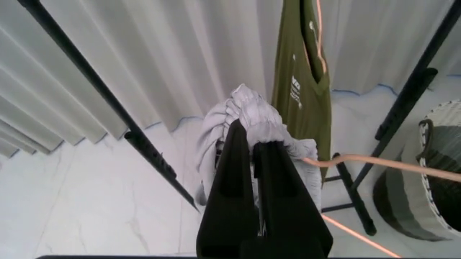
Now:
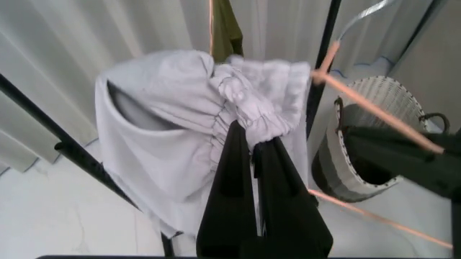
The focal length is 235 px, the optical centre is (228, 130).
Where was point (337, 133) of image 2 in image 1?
[418, 160]
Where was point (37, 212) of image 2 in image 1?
[101, 182]
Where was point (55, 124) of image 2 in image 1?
[128, 114]
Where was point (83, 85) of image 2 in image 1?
[152, 73]
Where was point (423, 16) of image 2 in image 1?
out of view
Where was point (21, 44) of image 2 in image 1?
[107, 32]
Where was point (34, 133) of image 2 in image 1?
[106, 111]
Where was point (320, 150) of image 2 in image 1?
[389, 174]
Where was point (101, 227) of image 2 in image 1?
[151, 207]
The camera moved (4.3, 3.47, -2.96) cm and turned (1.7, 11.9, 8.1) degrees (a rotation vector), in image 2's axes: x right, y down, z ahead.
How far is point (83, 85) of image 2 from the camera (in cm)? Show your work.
Match in image 1: (152, 73)
Lens distortion: small
With the camera's turn undone = (152, 73) rotated by (-1.7, -11.9, -8.1) degrees = (86, 91)
Shift in y = 91 - 85 = 6 px, too small to triangulate
Estimated depth ≈ 116.8 cm
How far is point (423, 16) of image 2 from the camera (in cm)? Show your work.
Match in image 1: out of view, so can't triangulate
Estimated depth ≈ 142.6 cm
